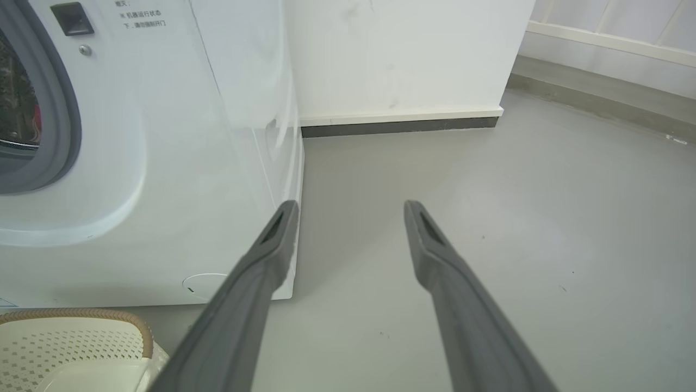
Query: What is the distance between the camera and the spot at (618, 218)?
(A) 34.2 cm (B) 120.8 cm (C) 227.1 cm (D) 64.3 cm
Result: D
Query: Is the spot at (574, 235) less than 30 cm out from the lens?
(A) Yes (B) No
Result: B
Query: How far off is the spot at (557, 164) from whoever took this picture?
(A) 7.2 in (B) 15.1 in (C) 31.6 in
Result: C
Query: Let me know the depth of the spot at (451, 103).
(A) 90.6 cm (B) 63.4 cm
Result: A
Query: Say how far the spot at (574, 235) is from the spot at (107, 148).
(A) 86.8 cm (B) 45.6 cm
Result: A
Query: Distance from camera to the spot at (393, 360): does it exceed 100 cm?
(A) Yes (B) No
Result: B
